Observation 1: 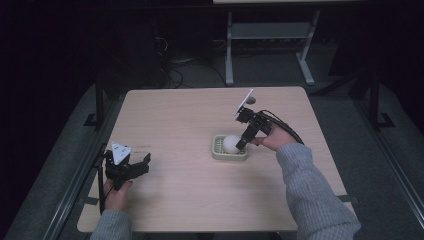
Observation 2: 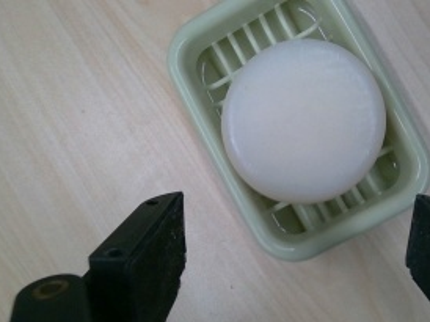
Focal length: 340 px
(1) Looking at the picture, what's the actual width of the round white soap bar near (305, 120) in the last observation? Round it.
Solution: approx. 6cm
